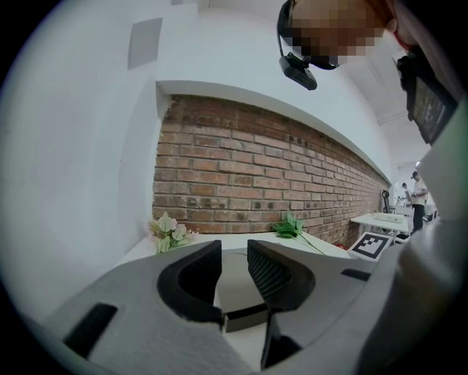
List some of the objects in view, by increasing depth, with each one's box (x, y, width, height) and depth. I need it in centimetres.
- white table: [115, 232, 235, 35], 29.2 cm
- white flower bouquet: [149, 212, 49, 41], 32.7 cm
- green leafy stem: [272, 212, 53, 43], 48.3 cm

